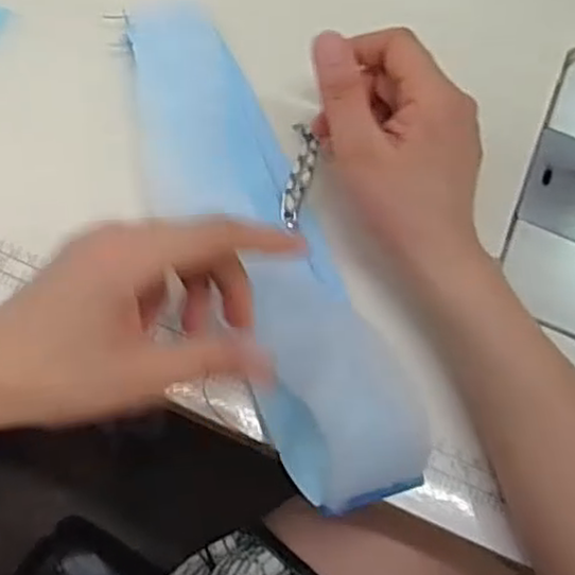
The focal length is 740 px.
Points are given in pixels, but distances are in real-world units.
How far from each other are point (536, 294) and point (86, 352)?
0.842ft

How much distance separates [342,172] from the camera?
0.367 metres

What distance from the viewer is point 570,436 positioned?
0.352 meters

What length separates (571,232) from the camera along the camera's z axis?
43.7cm

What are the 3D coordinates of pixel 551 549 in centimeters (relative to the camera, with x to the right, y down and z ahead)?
(11.8, 11.7, 36.0)

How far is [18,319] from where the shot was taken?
0.294 metres

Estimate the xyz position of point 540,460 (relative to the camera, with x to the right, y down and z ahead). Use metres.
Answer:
(0.113, 0.077, 0.357)

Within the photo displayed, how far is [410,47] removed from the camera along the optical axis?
0.375 metres

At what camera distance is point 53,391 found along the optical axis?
0.293 m

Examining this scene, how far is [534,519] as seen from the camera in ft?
1.192

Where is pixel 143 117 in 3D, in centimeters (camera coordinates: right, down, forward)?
(-8.2, -9.8, 41.0)

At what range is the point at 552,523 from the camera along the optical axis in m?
0.358

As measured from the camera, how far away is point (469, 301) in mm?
367
